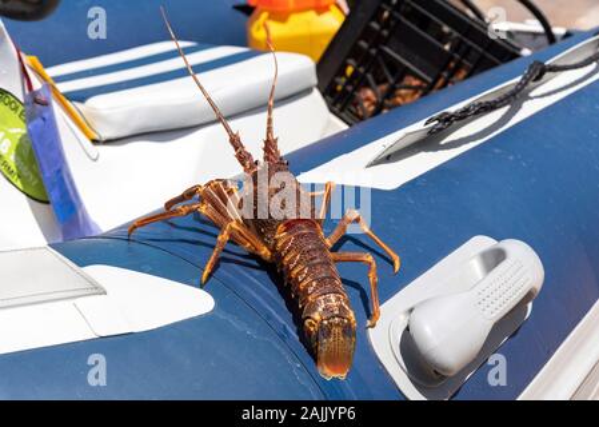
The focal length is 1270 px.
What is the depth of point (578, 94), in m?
1.96
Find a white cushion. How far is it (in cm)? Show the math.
Location: (171, 87)
Endpoints: (67, 95), (315, 74)
Apparent size = sqrt((315 - 67)^2 + (95 - 74)^2) = 249 px
Physical size: about 40.6 cm
Depth = focal length * physical size / apparent size = 1270 * 40.6 / 249 = 207.1 cm
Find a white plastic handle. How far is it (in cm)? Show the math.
Location: (475, 307)
Endpoints: (423, 358), (534, 251)
Apparent size = sqrt((534 - 423)^2 + (358 - 251)^2) = 154 px
Physical size: about 16.6 cm
Depth = focal length * physical size / apparent size = 1270 * 16.6 / 154 = 136.9 cm
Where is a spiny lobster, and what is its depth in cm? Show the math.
Location: (286, 239)
Endpoints: (163, 10), (352, 356)
Apparent size = sqrt((352 - 163)^2 + (356 - 10)^2) = 394 px
Physical size: about 43.0 cm
Depth = focal length * physical size / apparent size = 1270 * 43.0 / 394 = 138.6 cm
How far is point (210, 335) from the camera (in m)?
1.29
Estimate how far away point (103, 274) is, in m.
1.36
